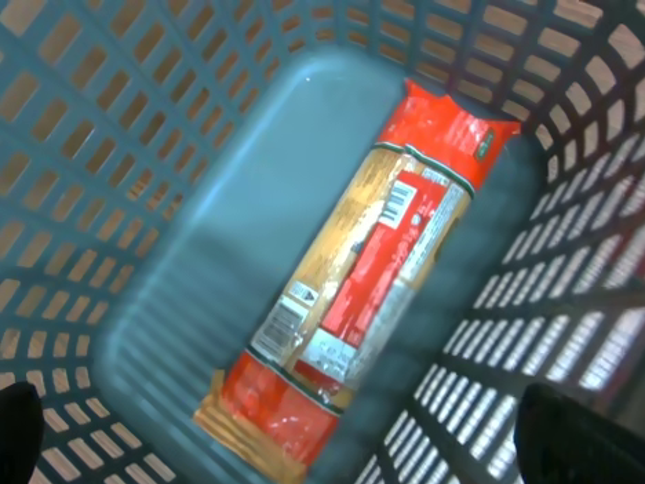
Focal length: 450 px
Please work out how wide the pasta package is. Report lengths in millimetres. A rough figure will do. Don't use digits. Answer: eighty-one millimetres
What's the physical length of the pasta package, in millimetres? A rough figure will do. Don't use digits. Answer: two hundred ninety-six millimetres
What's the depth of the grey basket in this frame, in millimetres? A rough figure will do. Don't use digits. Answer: two hundred seventy-seven millimetres
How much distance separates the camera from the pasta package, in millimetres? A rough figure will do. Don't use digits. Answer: three hundred ten millimetres
